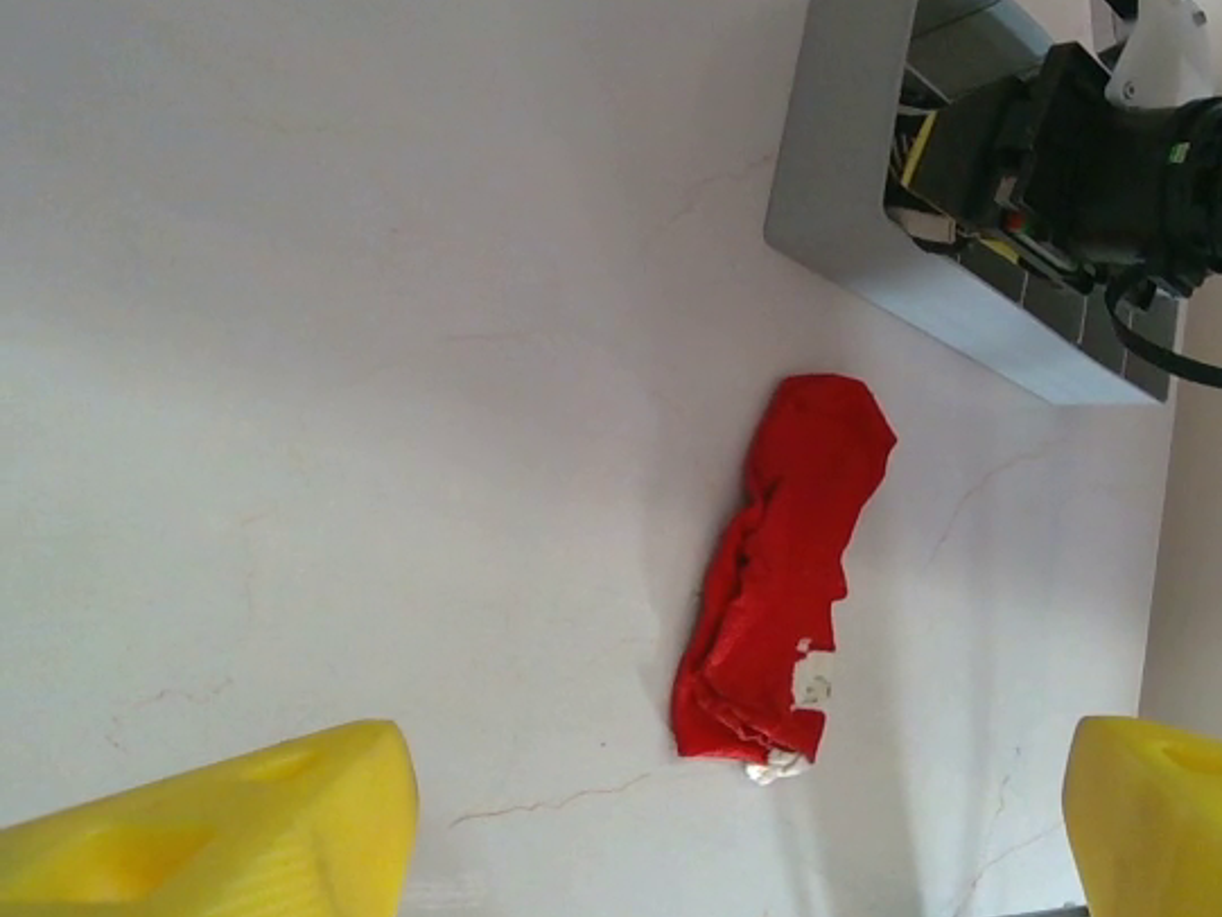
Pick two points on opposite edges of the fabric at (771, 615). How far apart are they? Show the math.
Actual size ≈ 19.6 cm
Edges: (736, 757), (832, 375)
Size in pixels = √((832 − 736)² + (757 − 375)²) = 394 px
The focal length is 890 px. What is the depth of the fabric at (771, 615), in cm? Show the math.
Depth = focal length × actual size ÷ size in pixels = 890 × 19.6 ÷ 394 = 44.3 cm
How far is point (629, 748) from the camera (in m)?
0.403
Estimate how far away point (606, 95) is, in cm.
39.5
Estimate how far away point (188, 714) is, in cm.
28.9
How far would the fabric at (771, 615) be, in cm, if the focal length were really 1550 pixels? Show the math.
Depth = focal length × actual size ÷ size in pixels = 1550 × 19.6 ÷ 394 = 77.1 cm
